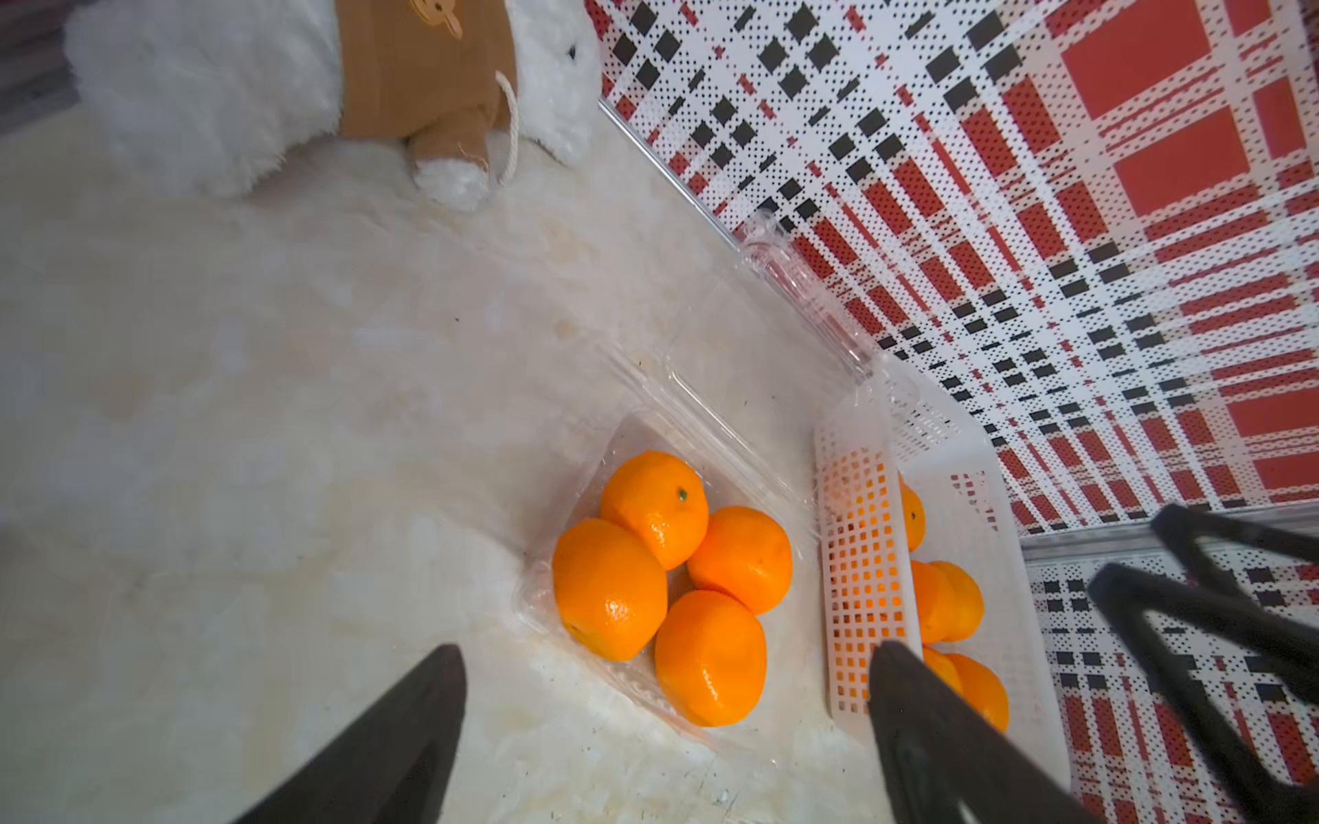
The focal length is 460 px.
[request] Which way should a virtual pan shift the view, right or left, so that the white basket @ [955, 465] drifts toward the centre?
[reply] Right
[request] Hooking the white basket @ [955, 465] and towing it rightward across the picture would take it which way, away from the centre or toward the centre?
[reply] Away from the centre
